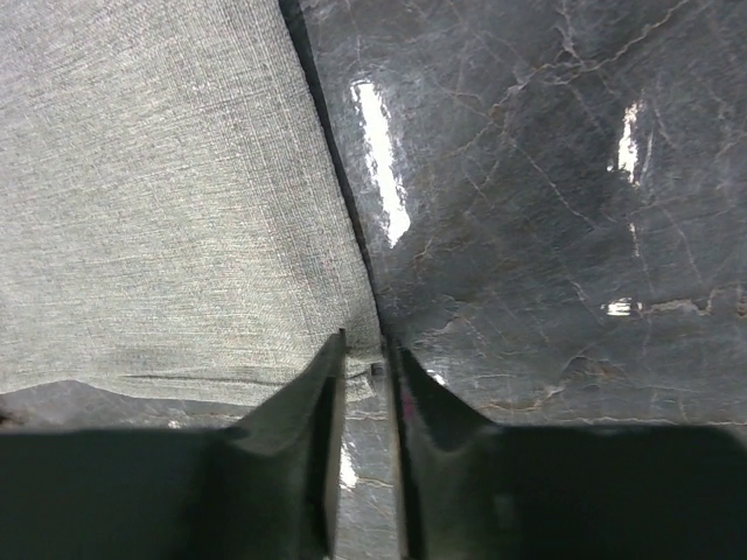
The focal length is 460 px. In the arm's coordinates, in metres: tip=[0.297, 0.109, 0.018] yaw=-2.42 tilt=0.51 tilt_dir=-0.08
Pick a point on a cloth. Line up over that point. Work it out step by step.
Cloth: pixel (180, 257)
Going straight down, the gripper lands at: (372, 333)
Offset right in the picture ≈ -0.074 m
Offset up in the picture ≈ 0.017 m
Picture right, in the arm's axes = (cos(yaw), sin(yaw)) = (cos(-2.42), sin(-2.42)) = (-0.751, -0.661)
Picture up, in the arm's axes = (-sin(yaw), cos(yaw)) = (0.661, -0.751)
Move = offset right * picture right + offset up * picture up = -0.074 * (-0.751, -0.661) + 0.017 * (0.661, -0.751) = (0.067, 0.036) m
Goal = tip + move = (0.297, 0.109) + (0.067, 0.036) = (0.364, 0.145) m
Distance to move = sqrt(0.067^2 + 0.036^2) = 0.076 m
Lined up to begin with (within 0.02 m)? 0.076 >= 0.02, so no
